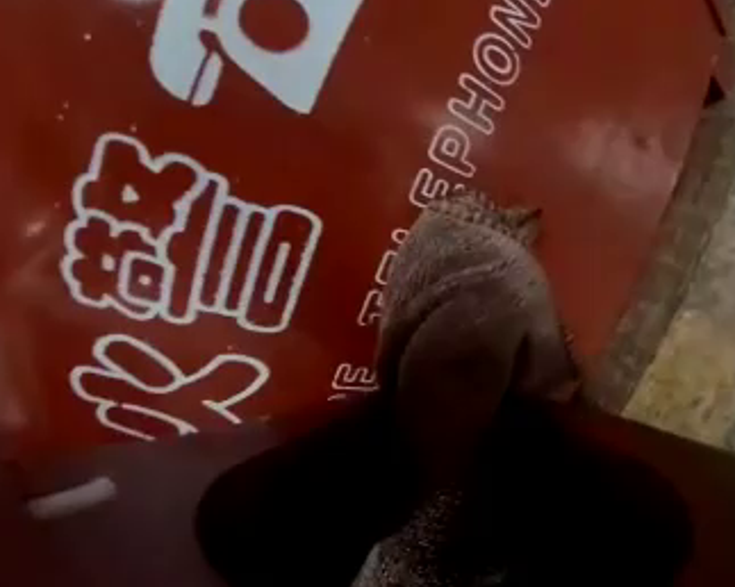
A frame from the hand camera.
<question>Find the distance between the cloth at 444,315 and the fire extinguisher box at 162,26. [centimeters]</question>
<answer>9.6</answer>
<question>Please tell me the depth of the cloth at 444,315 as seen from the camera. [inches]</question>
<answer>3.8</answer>
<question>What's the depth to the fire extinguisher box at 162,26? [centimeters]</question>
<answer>5.4</answer>
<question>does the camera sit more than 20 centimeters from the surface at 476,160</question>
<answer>no</answer>
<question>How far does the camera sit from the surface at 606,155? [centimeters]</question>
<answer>10.3</answer>
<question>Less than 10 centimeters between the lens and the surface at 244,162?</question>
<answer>yes</answer>
